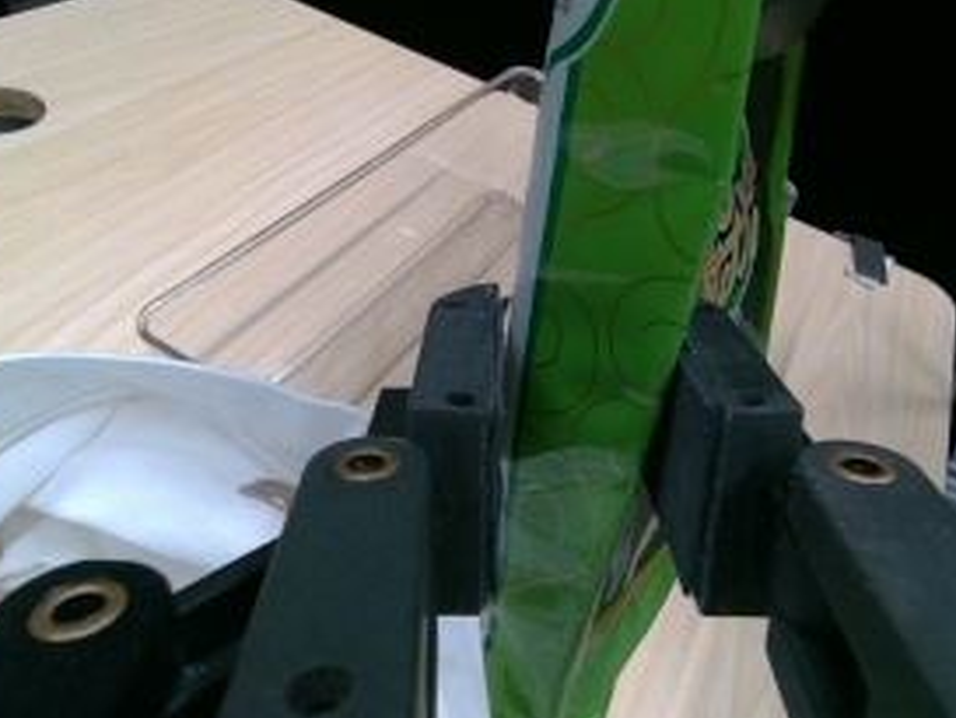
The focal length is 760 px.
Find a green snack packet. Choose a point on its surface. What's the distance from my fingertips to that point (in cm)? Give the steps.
Where the fingertips would meet: pixel (589, 367), depth ≈ 11.2 cm
Green snack packet: pixel (639, 152), depth ≈ 7.9 cm
Ahead = object depth - fingertip depth = 7.9 - 11.2 = -3.3 cm
Right of the fingertips ≈ 0.2 cm
Down from the fingertips ≈ -2.3 cm
Distance = sqrt(ahead^2 + right^2 + down^2) = sqrt((-3.3)^2 + 0.2^2 + (-2.3)^2) = 4.0 cm
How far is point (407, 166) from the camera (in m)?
0.45
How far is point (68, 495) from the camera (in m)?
0.19
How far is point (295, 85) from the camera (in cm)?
48.2
